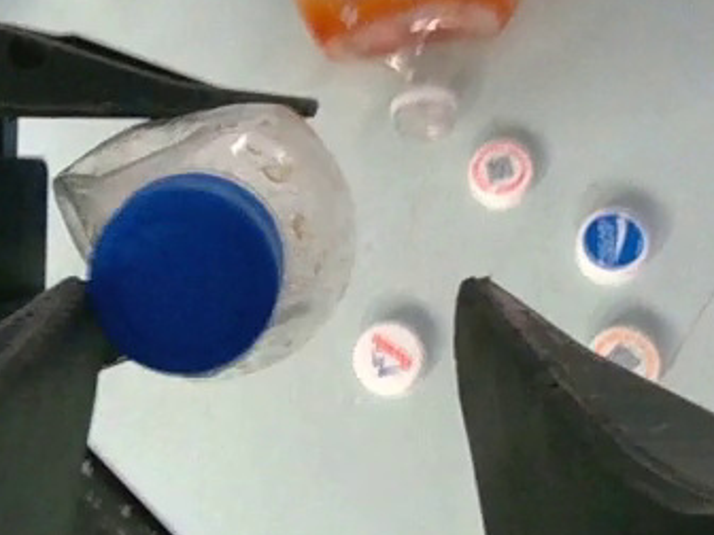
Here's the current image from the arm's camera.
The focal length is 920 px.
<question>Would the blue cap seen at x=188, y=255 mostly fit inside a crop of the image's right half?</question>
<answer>No.</answer>
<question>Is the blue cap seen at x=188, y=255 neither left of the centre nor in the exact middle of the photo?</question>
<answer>No.</answer>
